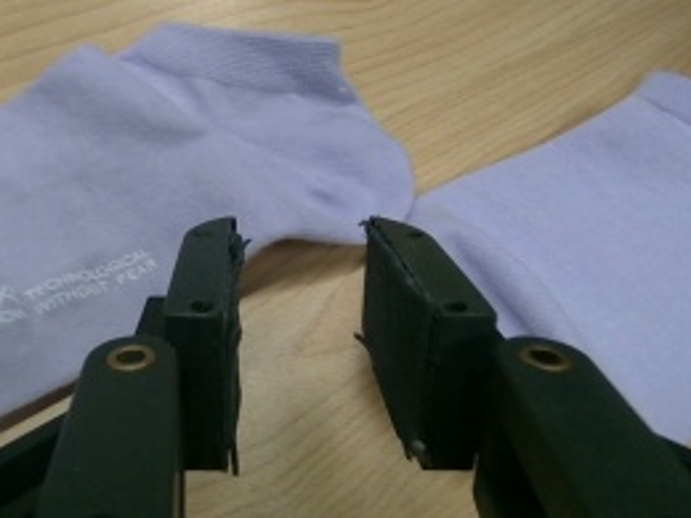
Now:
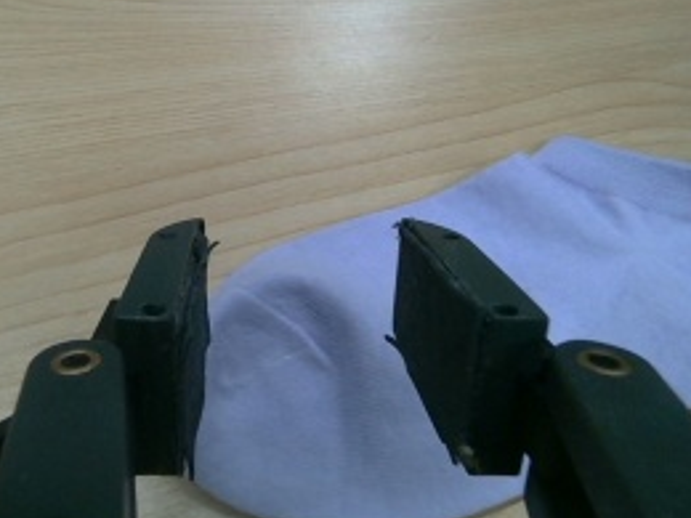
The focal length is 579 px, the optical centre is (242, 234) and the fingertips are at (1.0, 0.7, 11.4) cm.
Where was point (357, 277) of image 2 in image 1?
out of view
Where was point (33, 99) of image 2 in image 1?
out of view
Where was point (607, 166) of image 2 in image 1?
[194, 46]
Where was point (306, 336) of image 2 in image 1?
out of view
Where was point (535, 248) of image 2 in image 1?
[102, 144]
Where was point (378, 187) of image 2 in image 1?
out of view
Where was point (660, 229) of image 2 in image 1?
[246, 105]
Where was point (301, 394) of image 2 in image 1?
out of view
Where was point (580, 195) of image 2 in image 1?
[163, 81]
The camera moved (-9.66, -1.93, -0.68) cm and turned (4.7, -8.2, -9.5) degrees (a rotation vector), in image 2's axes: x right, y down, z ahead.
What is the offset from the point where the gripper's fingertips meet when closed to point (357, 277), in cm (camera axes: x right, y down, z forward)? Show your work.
In image 1: out of view, so can't triangulate
Estimated depth ≈ 15.1 cm
Right of the camera = (x - centre x) * depth / focal length = (357 - 242) * 15.1 / 579 = 3.0 cm
Down from the camera = (y - centre y) * depth / focal length = (277 - 234) * 15.1 / 579 = 1.1 cm
Offset = (right, down, depth) - fingertips = (3.0, 1.1, 15.1) - (1.0, 0.7, 11.4) = (2.0, 0.4, 3.7) cm
Would closing now pinch that exact spot? no
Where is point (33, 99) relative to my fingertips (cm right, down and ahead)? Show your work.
In image 1: out of view, so can't triangulate
Estimated depth ≈ 19.2 cm
Right of the camera = (x - centre x) * depth / focal length = (33 - 242) * 19.2 / 579 = -6.9 cm
Down from the camera = (y - centre y) * depth / focal length = (99 - 234) * 19.2 / 579 = -4.5 cm
Offset = (right, down, depth) - fingertips = (-6.9, -4.5, 19.2) - (1.0, 0.7, 11.4) = (-7.9, -5.2, 7.8) cm
Would closing now pinch that exact spot? no
